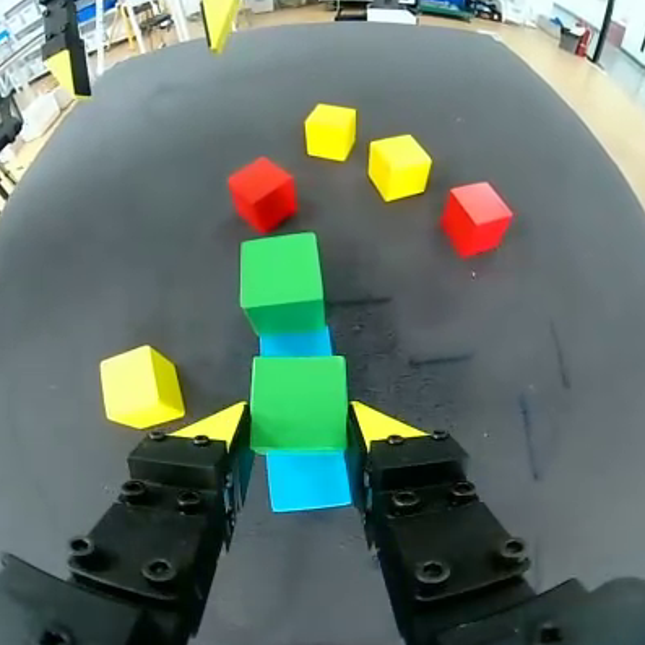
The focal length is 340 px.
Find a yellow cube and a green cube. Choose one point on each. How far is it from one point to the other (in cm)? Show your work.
Yellow cube: pixel (400, 164), depth ≈ 19.8 cm
Green cube: pixel (298, 392), depth ≈ 9.6 cm
Offset in the image plane ≈ 12.0 cm
Depth offset = 19.8 - 9.6 = 10.2 cm
Distance = sqrt(offset in the image plane^2 + depth offset^2) = sqrt(12.0^2 + 10.2^2) = 15.7 cm
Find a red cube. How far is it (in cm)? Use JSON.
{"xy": [475, 220], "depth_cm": 17.3}
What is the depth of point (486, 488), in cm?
12.8
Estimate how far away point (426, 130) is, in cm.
26.3
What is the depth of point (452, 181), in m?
0.23
